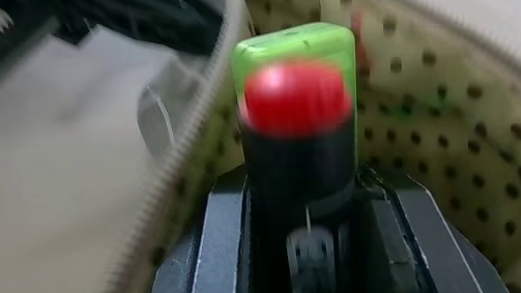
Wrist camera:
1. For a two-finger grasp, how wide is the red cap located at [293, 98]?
From the image, the width of the red cap located at [293, 98] is estimated at 1.2 cm.
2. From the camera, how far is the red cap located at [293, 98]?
From the lens, the red cap located at [293, 98] is about 6.4 cm away.
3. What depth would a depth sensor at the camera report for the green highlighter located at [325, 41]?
The distance between the lens and the green highlighter located at [325, 41] is 7.5 cm.
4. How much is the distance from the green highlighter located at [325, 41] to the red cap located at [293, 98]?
The actual distance between the green highlighter located at [325, 41] and the red cap located at [293, 98] is close to 1.7 cm.
